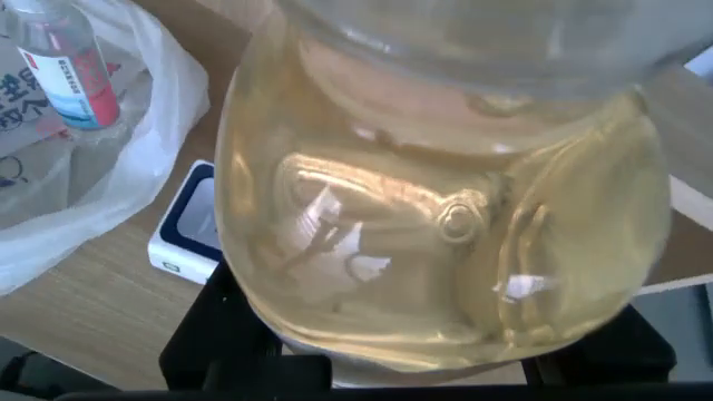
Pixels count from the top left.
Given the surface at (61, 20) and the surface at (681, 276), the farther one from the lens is the surface at (681, 276).
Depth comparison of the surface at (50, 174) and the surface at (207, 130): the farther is the surface at (207, 130).
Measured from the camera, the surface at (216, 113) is 0.482 metres away.
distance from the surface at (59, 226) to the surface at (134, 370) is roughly 0.151 metres
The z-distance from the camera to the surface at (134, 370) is 0.350 metres.
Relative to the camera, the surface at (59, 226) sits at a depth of 0.324 metres.
